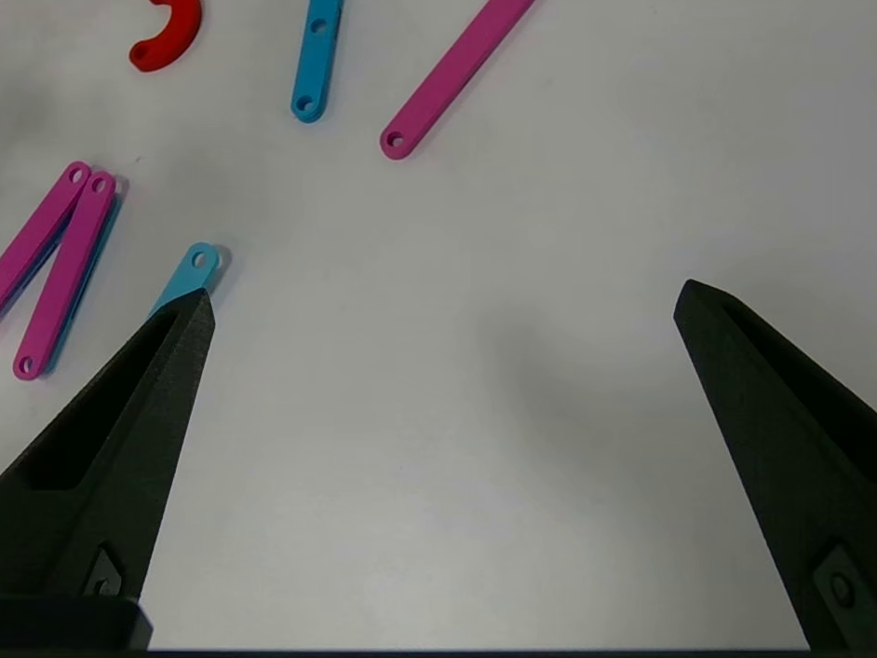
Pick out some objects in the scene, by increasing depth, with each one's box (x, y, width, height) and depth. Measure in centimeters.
blue plastic strip: [148, 242, 72, 75]; 33.1 cm
magenta plastic strip: [13, 171, 103, 209]; 34.5 cm

